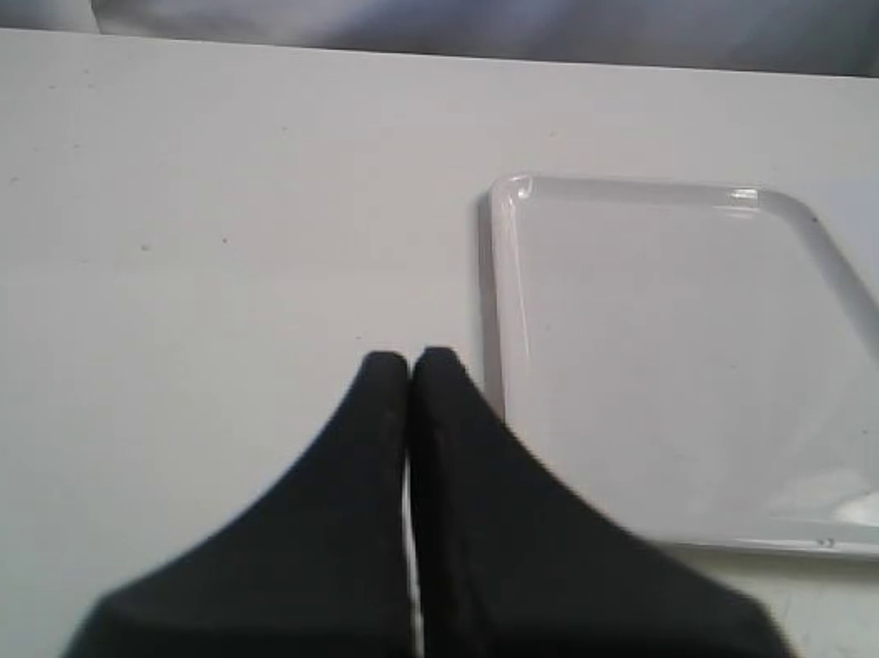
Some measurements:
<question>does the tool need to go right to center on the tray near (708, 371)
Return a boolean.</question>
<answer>True</answer>
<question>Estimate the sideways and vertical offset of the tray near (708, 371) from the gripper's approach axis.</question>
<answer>It's 14.0 cm to the right and 12.8 cm down.</answer>
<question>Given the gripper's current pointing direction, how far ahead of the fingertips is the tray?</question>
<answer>The tray: 23.3 cm.</answer>
